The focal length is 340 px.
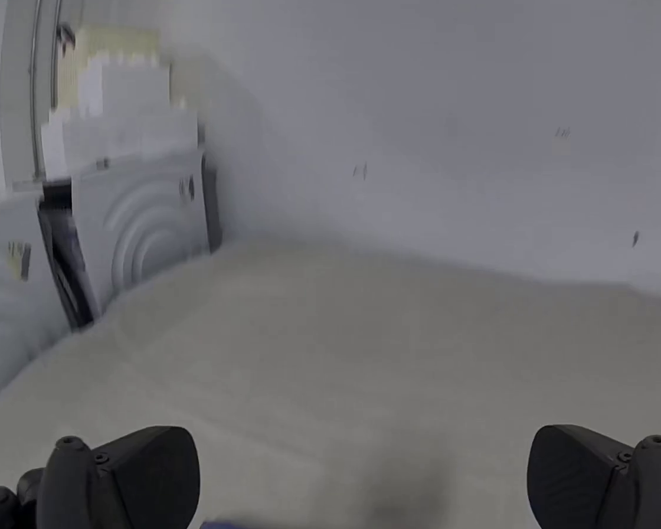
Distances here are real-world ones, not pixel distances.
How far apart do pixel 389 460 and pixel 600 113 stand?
1.081m

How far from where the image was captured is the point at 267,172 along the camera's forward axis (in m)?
1.237

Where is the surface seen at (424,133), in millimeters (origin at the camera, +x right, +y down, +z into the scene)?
(287, -415, 969)

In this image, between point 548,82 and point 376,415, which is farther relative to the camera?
point 548,82

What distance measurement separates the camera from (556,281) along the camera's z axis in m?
0.919

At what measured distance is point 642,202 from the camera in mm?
741

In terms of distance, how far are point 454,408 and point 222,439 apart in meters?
0.362

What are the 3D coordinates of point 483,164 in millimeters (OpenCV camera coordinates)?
(467, -313, 930)

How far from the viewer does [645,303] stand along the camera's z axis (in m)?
0.740

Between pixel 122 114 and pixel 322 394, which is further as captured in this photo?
pixel 122 114

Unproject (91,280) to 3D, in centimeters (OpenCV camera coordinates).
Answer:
(-67.8, 4.2, 79.9)

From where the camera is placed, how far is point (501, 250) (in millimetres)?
994

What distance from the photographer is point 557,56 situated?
713 millimetres

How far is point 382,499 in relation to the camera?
1.147 ft

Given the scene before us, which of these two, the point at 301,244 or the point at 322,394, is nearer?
the point at 322,394

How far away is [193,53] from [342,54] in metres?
0.685

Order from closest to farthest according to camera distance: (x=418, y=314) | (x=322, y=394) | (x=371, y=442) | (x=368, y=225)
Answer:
(x=371, y=442) < (x=322, y=394) < (x=418, y=314) < (x=368, y=225)

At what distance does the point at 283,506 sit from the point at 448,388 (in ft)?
1.088

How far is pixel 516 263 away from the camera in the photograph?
0.987 metres

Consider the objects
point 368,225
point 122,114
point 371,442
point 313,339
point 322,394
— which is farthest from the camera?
point 368,225

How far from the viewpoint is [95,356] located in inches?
23.04

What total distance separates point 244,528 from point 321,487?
11.4 centimetres

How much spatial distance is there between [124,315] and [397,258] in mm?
861
